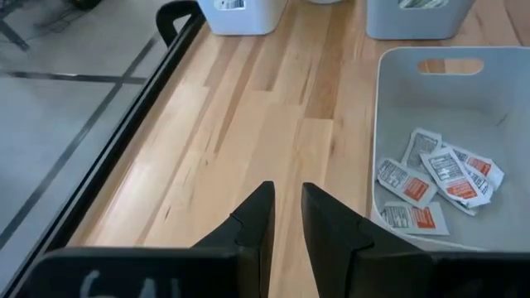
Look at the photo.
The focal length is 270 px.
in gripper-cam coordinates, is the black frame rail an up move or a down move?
down
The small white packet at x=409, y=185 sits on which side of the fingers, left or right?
right
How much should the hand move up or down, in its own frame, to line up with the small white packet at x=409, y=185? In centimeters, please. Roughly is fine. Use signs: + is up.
-7
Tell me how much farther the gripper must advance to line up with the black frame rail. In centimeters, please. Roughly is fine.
14
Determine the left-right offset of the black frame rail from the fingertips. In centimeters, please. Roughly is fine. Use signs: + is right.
-25
